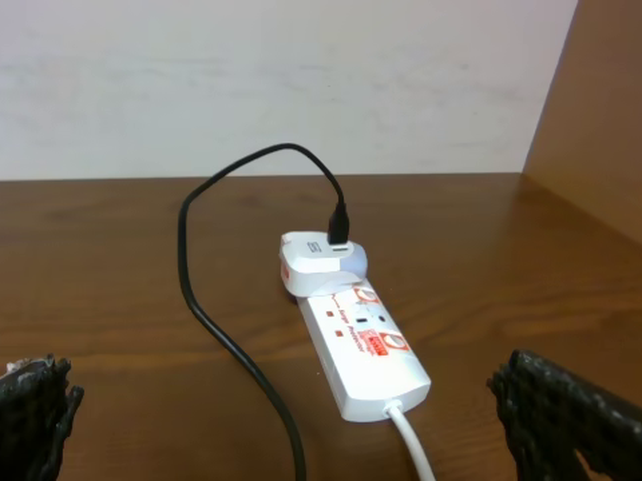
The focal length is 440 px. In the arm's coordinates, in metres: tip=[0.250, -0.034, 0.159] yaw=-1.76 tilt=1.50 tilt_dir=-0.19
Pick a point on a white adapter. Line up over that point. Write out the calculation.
White adapter: at (316, 261)
Going straight down, the gripper lands: below the image
Gap right in the image: about 0.036 m
Gap up in the image: about 0.230 m
Image right, in the arm's axes = (cos(yaw), sin(yaw)) = (cos(-1.76), sin(-1.76)) = (-0.188, -0.982)
Image up, in the arm's axes = (-sin(yaw), cos(yaw)) = (0.982, -0.188)
Move = gap right * image right + gap up * image up = 0.036 * (-0.188, -0.982) + 0.230 * (0.982, -0.188) = (0.219, -0.079) m
New position = tip + move = (0.250, -0.034) + (0.219, -0.079) = (0.469, -0.113) m
Length of the move = sqrt(0.219^2 + (-0.079)^2) = 0.233 m
Lined up before the move (within 0.02 m)? 0.233 >= 0.02, so no
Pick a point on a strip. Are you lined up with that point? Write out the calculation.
Strip: at (364, 344)
Going straight down, the gripper lands: below the image
Gap right in the image: about 0.070 m
Gap up in the image: about 0.171 m
Image right, in the arm's axes = (cos(yaw), sin(yaw)) = (cos(-1.76), sin(-1.76)) = (-0.188, -0.982)
Image up, in the arm's axes = (-sin(yaw), cos(yaw)) = (0.982, -0.188)
Move = gap right * image right + gap up * image up = 0.070 * (-0.188, -0.982) + 0.171 * (0.982, -0.188) = (0.155, -0.101) m
New position = tip + move = (0.250, -0.034) + (0.155, -0.101) = (0.405, -0.135) m
Length of the move = sqrt(0.155^2 + (-0.101)^2) = 0.185 m
Lined up (within 0.02 m)? 0.185 >= 0.02, so no
